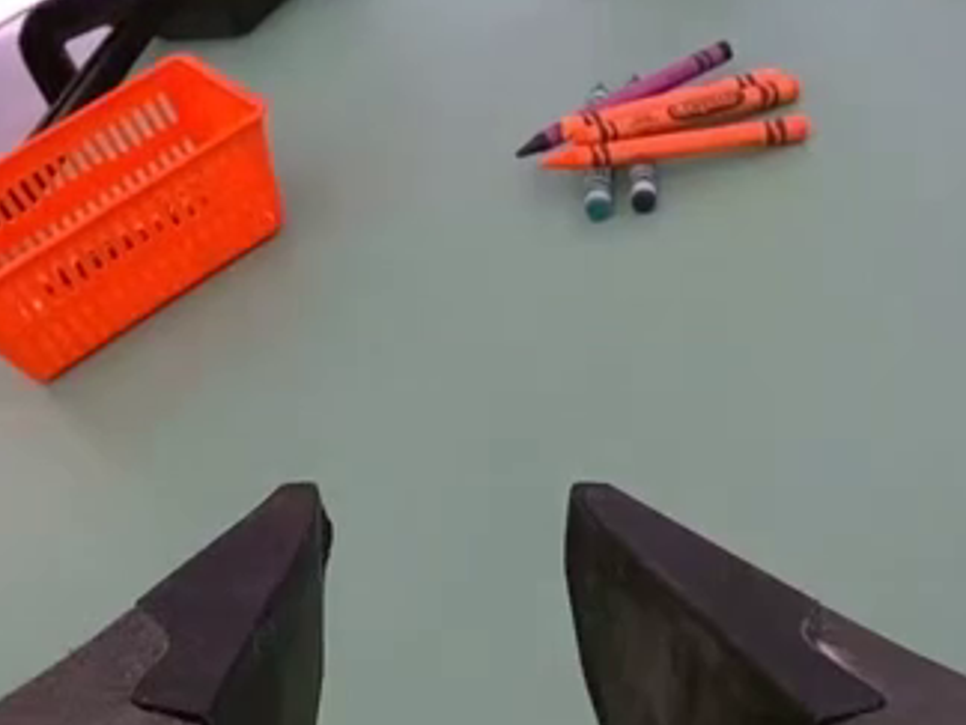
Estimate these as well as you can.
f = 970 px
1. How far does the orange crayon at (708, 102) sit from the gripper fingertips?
301 millimeters
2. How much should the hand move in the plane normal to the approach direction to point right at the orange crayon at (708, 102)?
right 121 millimeters / up 25 millimeters
